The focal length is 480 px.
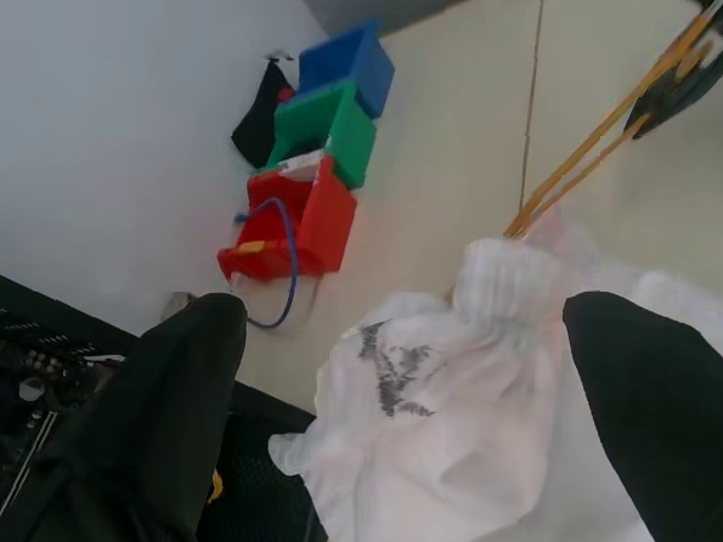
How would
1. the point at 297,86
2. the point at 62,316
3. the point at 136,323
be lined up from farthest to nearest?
the point at 297,86
the point at 136,323
the point at 62,316

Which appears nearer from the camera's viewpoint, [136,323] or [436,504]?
[436,504]

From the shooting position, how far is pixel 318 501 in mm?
347

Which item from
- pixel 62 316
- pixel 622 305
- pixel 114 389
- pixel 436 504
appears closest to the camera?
pixel 114 389

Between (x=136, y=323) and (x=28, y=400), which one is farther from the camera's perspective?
(x=136, y=323)

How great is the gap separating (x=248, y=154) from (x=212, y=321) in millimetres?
669

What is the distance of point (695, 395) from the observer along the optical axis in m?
0.066

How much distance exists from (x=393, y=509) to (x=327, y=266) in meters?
0.307

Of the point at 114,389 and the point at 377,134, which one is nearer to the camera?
the point at 114,389

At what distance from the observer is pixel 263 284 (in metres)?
0.635

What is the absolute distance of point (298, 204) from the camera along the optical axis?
0.632 meters

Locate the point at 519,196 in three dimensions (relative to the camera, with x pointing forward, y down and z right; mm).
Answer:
(452, -70, 148)

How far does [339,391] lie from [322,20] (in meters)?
0.771

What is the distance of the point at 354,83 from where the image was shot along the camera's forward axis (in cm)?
61.9

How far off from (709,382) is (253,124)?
718mm

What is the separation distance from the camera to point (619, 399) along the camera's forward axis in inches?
3.13

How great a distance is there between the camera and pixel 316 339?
53.4 cm

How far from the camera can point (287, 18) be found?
81.8 cm

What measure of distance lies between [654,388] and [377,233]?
492mm

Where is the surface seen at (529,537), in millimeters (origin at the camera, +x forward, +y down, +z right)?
(274, 155, 97)

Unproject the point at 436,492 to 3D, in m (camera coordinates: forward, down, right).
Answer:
(0.295, 0.138, 0.047)

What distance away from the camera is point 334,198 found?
57.1 centimetres
